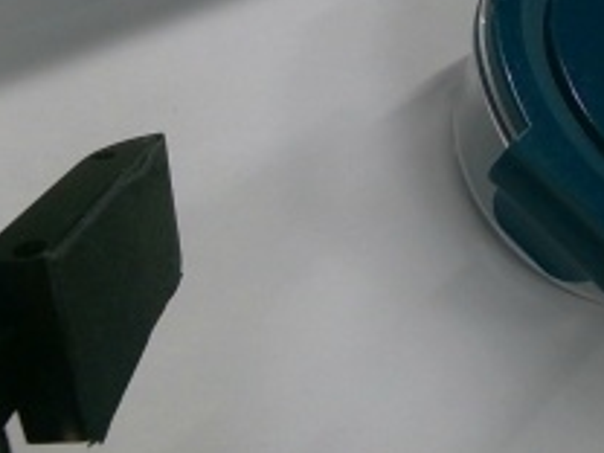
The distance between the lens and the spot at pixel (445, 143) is 25 cm.
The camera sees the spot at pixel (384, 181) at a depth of 23 cm.
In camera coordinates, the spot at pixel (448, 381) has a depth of 21 cm.
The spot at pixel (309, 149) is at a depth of 23 cm.
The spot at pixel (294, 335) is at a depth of 20 cm.
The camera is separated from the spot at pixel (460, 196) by 24 cm.
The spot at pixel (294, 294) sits 21 cm from the camera.
